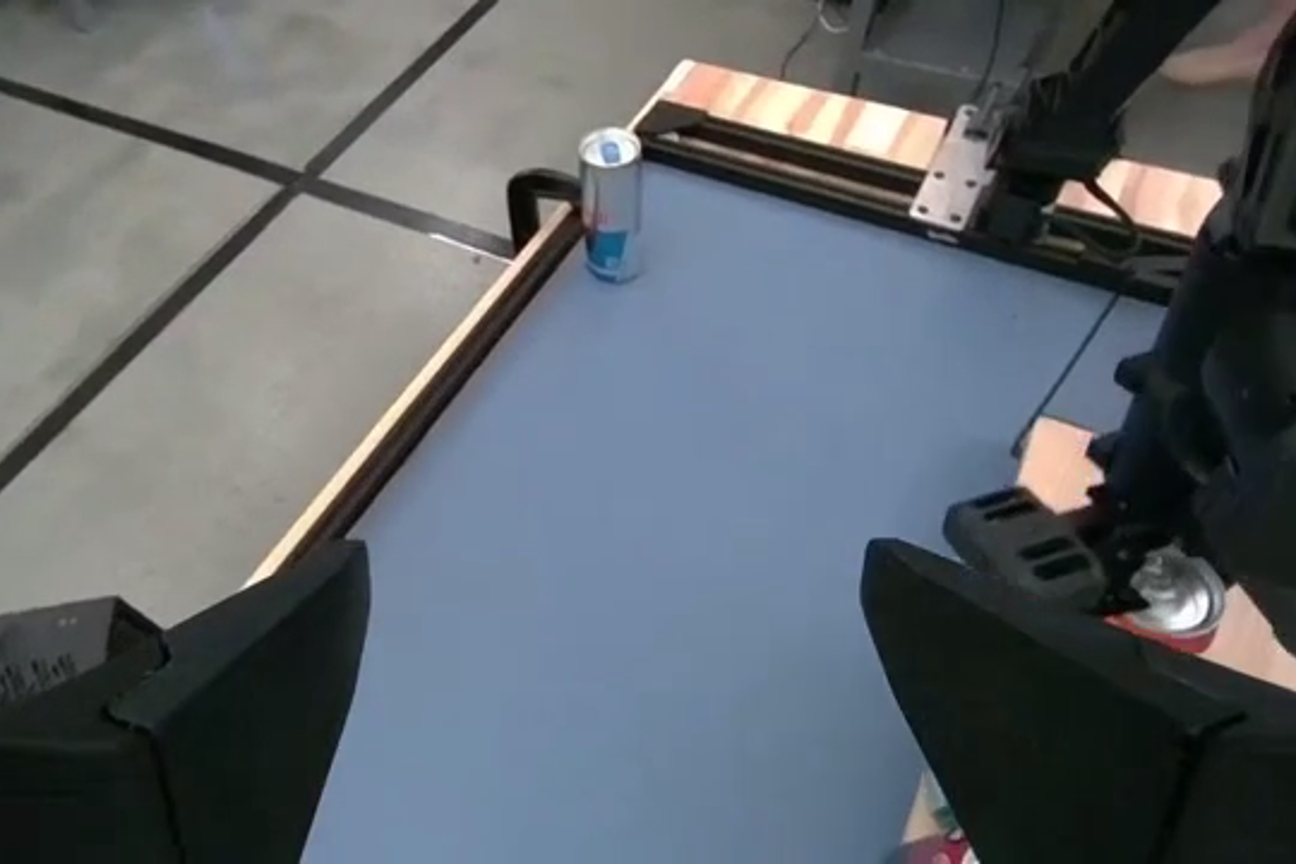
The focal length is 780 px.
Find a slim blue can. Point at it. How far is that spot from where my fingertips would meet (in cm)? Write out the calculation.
Where the fingertips would meet: at (616, 576), depth ≈ 11.0 cm
Slim blue can: at (610, 147), depth ≈ 66.0 cm
Ahead = object depth − fingertip depth = 66.0 − 11.0 = 55.0 cm
Right of the fingertips ≈ 4.6 cm
Down from the fingertips ≈ -26.8 cm
Straight-line distance = √(ahead² + right² + down²) = √(55.0² + 4.6² + (-26.8)²) = 61.4 cm
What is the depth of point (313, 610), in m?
0.086
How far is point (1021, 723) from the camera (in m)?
0.076
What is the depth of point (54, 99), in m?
2.779
